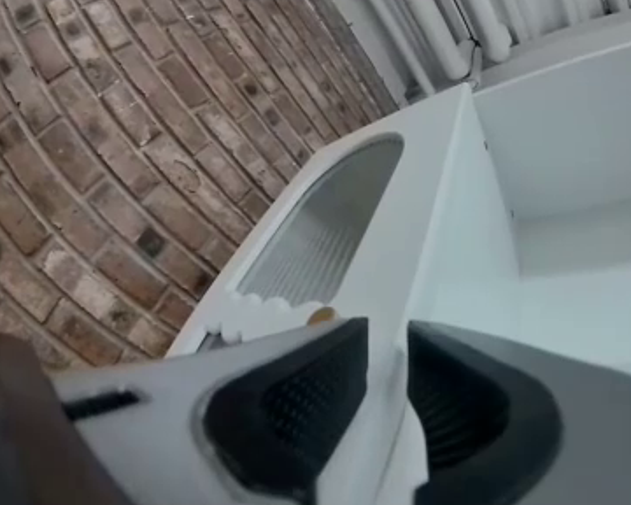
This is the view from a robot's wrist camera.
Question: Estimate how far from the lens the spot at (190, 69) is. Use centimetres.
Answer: 43.8 cm.

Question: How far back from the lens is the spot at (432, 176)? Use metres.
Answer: 0.173 m.

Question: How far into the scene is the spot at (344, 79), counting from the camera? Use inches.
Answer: 27.7 in.

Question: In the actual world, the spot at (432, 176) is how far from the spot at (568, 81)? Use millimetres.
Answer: 226 mm.

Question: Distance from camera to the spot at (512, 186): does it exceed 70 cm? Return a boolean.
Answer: False

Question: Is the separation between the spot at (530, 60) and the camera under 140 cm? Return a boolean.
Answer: True

